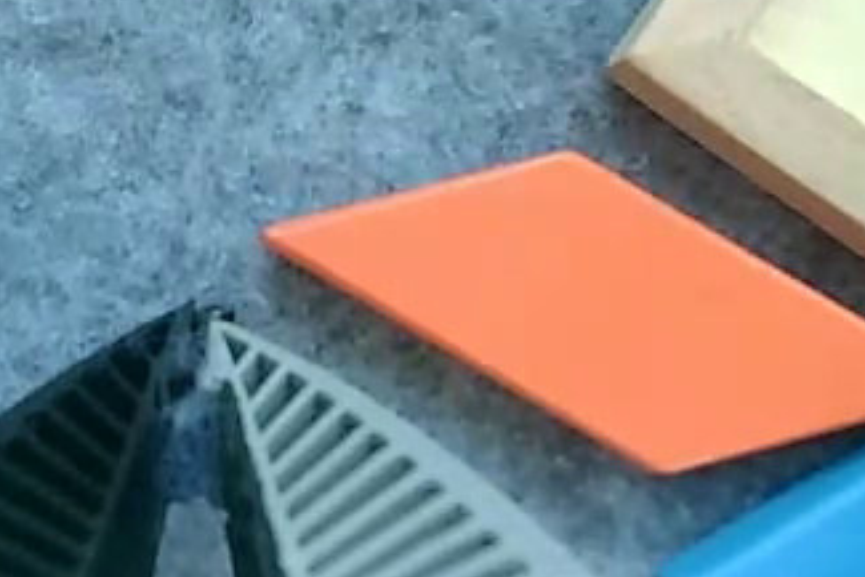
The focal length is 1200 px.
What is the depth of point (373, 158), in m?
0.134
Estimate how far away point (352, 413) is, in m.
0.107
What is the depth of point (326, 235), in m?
0.124
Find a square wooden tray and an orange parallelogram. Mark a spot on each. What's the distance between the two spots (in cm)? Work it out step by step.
Square wooden tray: at (829, 38), depth ≈ 13.2 cm
Orange parallelogram: at (544, 269), depth ≈ 12.4 cm
Gap across the image ≈ 4.1 cm
Depth gap = 13.2 - 12.4 = 0.8 cm
Total distance = √(gap across the image² + depth gap²) = √(4.1² + 0.8²) = 4.2 cm
